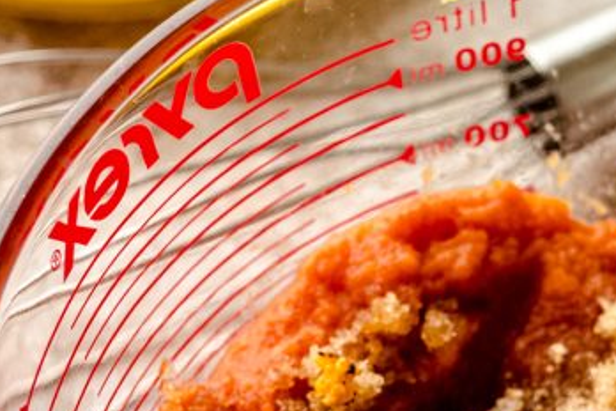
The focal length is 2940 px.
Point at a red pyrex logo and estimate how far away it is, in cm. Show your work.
Location: (142, 140)
Edges: (52, 240), (248, 45)
Span in the image = √((248 − 52)² + (240 − 45)²) = 276 px
Real span ≈ 3.8 cm
Depth = focal length × real span ÷ span in the image = 2940 × 3.8 ÷ 276 = 40.5 cm
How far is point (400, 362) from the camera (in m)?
0.419
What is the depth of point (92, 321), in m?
0.409
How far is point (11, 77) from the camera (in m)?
0.516
